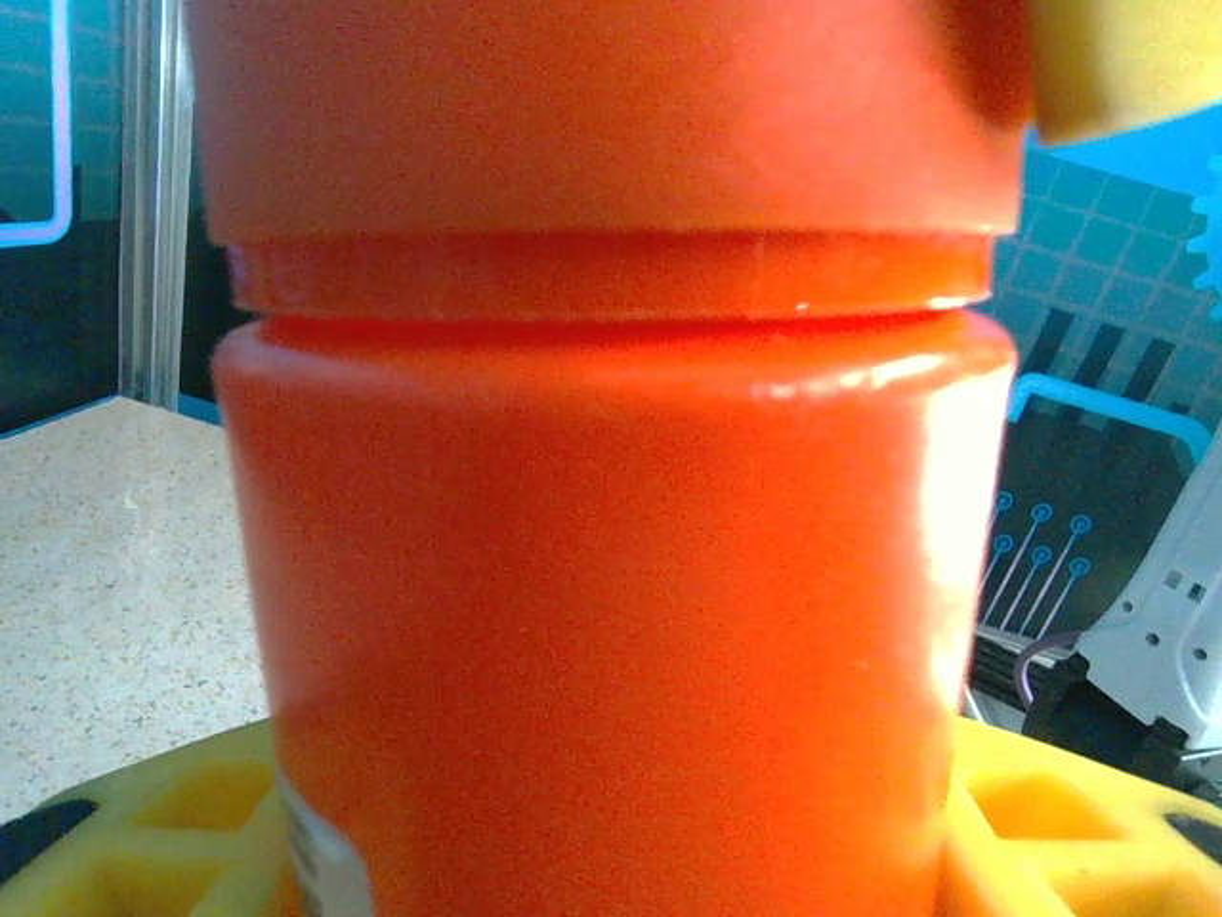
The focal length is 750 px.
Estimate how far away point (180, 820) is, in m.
0.063
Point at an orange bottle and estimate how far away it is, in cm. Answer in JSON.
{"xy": [613, 402], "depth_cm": 4.2}
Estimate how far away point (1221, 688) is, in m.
0.319
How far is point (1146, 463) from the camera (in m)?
0.635
